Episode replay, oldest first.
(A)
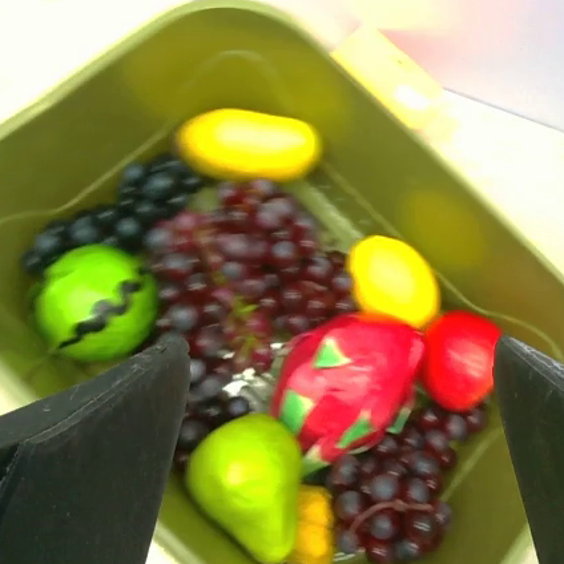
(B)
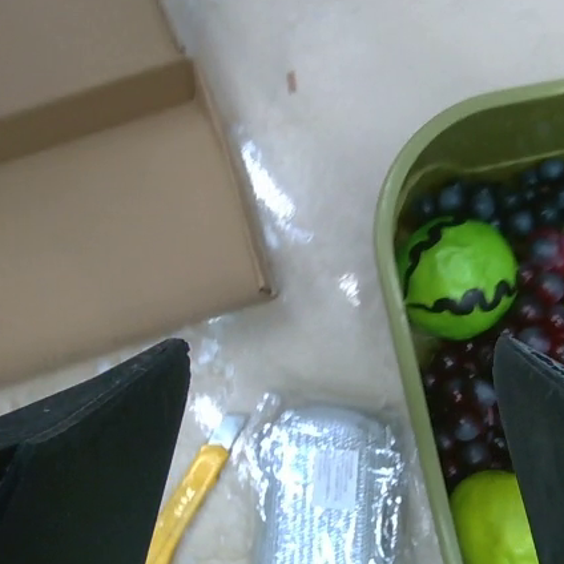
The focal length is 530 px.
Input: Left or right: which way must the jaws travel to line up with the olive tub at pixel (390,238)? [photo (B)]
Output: right
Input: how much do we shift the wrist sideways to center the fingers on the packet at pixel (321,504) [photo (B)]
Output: left by 0.6 in
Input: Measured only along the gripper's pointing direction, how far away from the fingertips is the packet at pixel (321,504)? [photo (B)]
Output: 1.2 in
